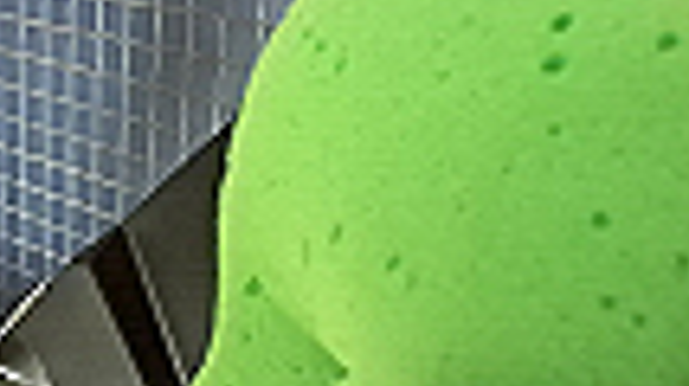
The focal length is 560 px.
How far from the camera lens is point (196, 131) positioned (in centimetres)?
73.2

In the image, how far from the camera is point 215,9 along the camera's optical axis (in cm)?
67.7

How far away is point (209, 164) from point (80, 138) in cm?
48.4

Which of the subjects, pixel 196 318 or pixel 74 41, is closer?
pixel 196 318

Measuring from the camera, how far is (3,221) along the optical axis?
0.96m

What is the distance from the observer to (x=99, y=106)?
802 millimetres

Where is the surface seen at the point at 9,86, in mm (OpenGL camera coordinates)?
(-532, 169, -880)

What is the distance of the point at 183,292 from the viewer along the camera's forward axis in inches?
18.55

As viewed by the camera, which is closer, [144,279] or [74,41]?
[144,279]

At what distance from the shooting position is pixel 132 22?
29.20 inches

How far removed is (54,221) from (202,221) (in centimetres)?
56.9

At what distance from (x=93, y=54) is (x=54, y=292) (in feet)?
1.36

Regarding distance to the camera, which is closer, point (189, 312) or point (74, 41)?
point (189, 312)

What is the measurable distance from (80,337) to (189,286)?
0.12 m

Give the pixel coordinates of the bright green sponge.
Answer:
[524, 196]

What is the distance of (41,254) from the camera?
93.5 centimetres

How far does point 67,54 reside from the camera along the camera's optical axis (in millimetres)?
809

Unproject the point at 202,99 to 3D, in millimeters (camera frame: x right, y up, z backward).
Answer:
(-182, 120, -717)
